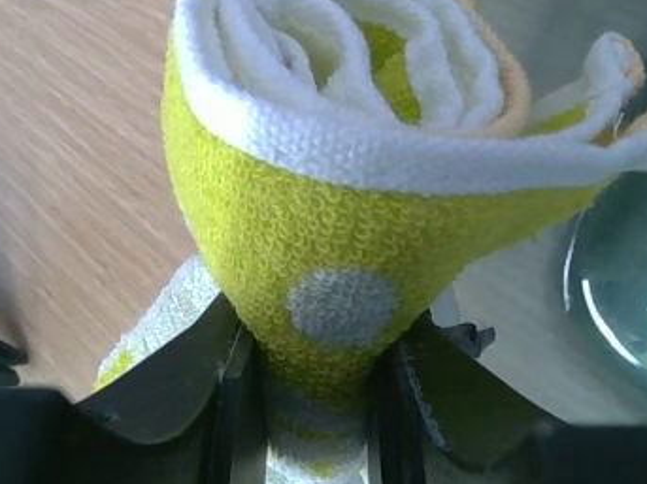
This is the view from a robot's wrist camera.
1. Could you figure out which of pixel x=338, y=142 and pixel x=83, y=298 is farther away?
It would be pixel x=83, y=298.
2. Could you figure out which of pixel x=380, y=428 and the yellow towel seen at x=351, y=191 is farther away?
It would be pixel x=380, y=428.
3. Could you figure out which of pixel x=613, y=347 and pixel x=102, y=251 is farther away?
It would be pixel x=102, y=251.
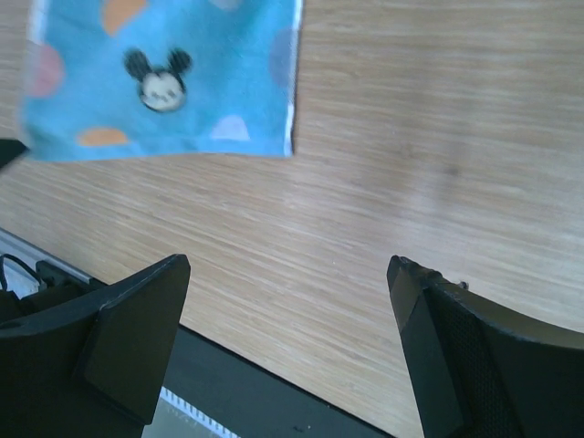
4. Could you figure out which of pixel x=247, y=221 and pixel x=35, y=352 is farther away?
It would be pixel x=247, y=221.
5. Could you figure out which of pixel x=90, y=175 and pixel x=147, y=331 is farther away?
It would be pixel x=90, y=175.
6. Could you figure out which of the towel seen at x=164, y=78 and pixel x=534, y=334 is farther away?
It would be the towel seen at x=164, y=78.
